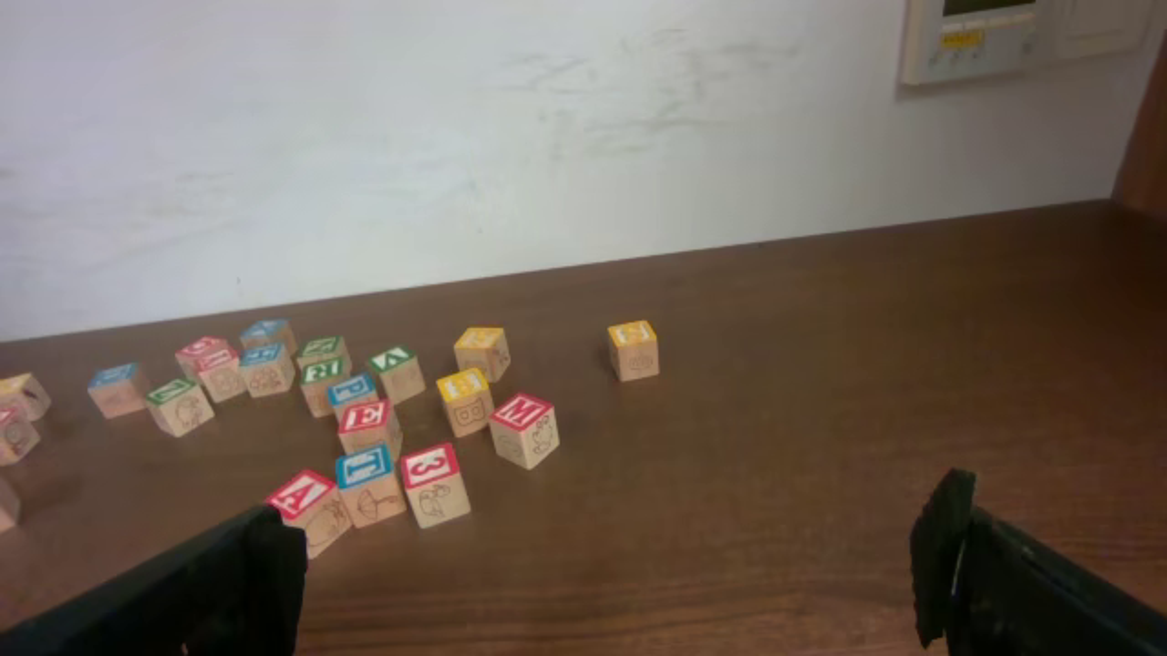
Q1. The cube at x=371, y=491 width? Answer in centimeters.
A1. ~3.0 centimeters

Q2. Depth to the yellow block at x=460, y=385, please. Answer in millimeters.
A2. ~401 millimeters

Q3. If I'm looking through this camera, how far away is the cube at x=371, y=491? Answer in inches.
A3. ~13.0 inches

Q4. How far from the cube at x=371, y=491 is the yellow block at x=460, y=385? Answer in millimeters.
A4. ~95 millimeters

